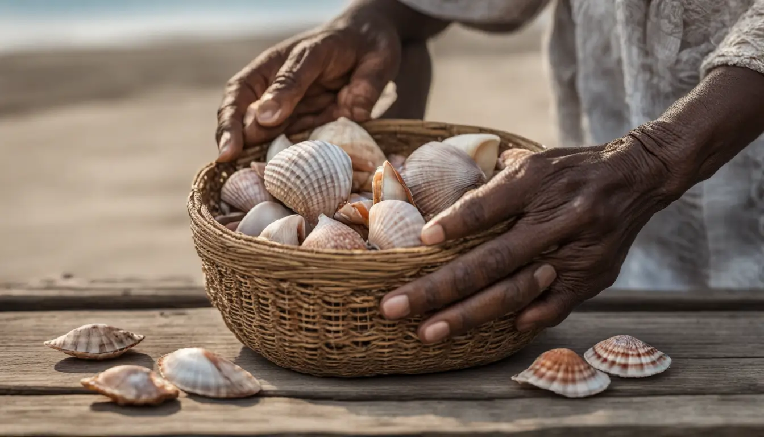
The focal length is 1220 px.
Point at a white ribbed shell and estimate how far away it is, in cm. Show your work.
Pixel: (310, 178)
Edges: (265, 176), (352, 181)
Apparent span = sqrt((352 - 265)^2 + (181 - 176)^2) = 87 px
Real span: about 5.9 cm
Depth = focal length * real span / apparent span = 1220 * 5.9 / 87 = 82.7 cm
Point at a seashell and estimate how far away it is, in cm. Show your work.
Pixel: (207, 374)
Edges: (157, 361), (260, 388)
Apparent span = sqrt((260 - 157)^2 + (388 - 361)^2) = 106 px
Real span: about 6.3 cm
Depth = focal length * real span / apparent span = 1220 * 6.3 / 106 = 72.5 cm
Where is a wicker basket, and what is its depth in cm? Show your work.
Pixel: (337, 282)
Edges: (203, 261), (533, 334)
Apparent span = sqrt((533 - 203)^2 + (334 - 261)^2) = 338 px
Real span: about 20.3 cm
Depth = focal length * real span / apparent span = 1220 * 20.3 / 338 = 73.3 cm
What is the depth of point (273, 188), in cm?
83.5
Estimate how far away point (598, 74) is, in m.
1.080
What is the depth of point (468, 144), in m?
0.883
